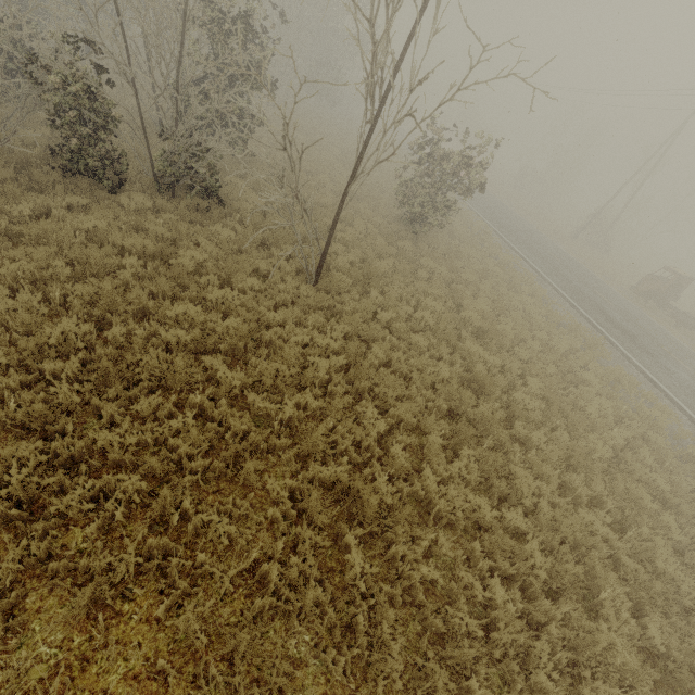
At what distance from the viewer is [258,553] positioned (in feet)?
15.3

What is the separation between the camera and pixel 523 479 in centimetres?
652

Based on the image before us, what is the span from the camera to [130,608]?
3840mm

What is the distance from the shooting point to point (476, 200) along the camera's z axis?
2902cm

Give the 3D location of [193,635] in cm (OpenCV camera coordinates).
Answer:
(-165, 310, 373)

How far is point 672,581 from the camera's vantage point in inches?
262

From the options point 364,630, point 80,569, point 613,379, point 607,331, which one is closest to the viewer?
point 80,569

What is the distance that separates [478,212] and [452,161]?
1362 cm

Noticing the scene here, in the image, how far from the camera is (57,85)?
7.43m

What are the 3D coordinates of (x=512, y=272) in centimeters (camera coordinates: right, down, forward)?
(784, -360, 1656)

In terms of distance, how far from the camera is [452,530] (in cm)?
595

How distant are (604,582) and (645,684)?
1323mm

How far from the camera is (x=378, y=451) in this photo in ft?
20.9

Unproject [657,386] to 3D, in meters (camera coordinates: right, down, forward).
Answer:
(11.78, 1.46, 13.20)

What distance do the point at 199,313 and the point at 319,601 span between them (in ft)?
17.3

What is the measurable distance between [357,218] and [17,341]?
11593 millimetres

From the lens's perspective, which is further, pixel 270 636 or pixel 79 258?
pixel 79 258

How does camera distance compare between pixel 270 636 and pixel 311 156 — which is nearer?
pixel 270 636

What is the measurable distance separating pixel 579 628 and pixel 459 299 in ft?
30.5

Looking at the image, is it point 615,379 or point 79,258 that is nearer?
point 79,258

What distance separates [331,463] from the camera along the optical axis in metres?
5.68

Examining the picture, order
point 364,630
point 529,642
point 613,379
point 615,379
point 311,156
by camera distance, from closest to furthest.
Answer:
point 364,630 < point 529,642 < point 613,379 < point 615,379 < point 311,156

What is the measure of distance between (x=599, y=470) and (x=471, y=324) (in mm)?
5387
